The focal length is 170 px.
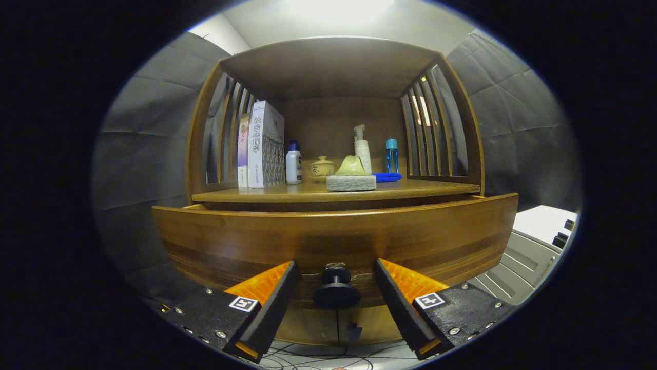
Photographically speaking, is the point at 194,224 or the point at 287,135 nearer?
the point at 194,224

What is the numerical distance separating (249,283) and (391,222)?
0.132 metres

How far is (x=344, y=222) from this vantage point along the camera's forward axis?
0.141m

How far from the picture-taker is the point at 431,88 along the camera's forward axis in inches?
11.76

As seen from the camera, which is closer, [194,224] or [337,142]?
[194,224]

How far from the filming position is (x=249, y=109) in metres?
0.425

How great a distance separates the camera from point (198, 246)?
0.145 metres

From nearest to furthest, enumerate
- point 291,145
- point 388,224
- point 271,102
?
point 388,224 → point 291,145 → point 271,102

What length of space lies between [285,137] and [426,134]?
464mm

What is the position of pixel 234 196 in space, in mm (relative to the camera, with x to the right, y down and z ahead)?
(-156, 8, 232)

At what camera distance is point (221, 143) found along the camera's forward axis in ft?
1.041

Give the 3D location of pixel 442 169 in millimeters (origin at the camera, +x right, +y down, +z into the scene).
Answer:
(268, -64, 347)

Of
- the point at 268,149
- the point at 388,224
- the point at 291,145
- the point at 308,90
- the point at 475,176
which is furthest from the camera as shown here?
the point at 308,90

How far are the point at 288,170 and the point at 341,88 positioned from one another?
1.230 ft

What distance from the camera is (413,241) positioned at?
14.4cm

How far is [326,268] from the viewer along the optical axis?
14.5 centimetres

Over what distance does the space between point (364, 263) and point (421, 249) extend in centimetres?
6.0

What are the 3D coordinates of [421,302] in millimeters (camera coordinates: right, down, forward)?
(47, 68, 60)

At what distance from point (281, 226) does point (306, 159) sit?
45.6 cm

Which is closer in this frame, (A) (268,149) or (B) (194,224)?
(B) (194,224)

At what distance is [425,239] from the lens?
14.4cm

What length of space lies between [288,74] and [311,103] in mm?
192

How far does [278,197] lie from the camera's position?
22.5 cm
